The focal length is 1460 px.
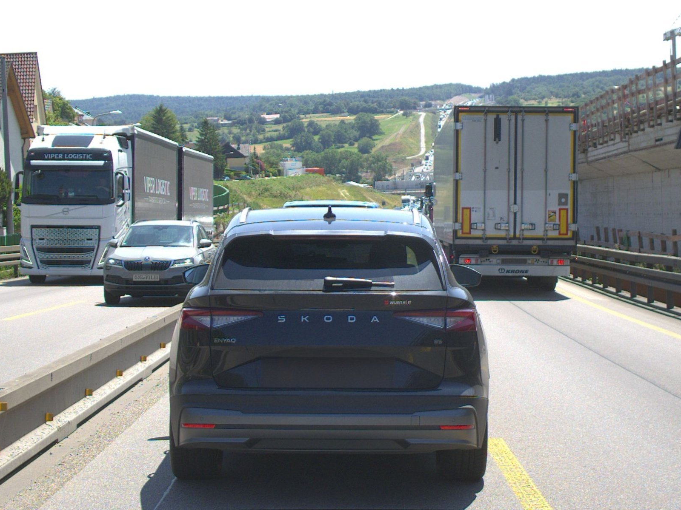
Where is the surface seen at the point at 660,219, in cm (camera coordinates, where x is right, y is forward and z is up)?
(1098, 5007, 122)

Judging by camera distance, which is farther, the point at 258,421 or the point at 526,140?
the point at 526,140

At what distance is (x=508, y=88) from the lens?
30027 millimetres

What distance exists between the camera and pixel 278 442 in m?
7.36

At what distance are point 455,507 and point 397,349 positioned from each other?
39.0 inches

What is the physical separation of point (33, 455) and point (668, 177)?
4151 cm

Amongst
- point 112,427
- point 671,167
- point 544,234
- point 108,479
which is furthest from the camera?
point 671,167

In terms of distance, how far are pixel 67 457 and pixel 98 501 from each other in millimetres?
1598

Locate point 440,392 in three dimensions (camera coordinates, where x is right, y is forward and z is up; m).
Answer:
(0.51, 7.48, -0.70)

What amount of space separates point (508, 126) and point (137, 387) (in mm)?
18262

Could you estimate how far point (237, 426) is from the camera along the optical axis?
7.37 m

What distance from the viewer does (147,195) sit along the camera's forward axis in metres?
37.2

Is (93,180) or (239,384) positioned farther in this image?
(93,180)

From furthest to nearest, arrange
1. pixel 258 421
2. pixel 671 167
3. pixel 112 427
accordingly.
pixel 671 167
pixel 112 427
pixel 258 421

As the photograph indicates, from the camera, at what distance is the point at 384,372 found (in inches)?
294

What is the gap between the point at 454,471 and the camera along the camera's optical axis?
8.02m

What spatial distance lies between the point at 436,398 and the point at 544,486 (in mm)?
1364

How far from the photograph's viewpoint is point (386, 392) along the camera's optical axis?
745 centimetres

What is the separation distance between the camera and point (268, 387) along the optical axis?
7432mm

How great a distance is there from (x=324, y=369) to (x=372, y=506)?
89cm

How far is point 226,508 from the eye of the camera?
306 inches

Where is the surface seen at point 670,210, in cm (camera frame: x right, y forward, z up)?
(1089, 4824, 148)

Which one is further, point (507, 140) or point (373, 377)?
point (507, 140)
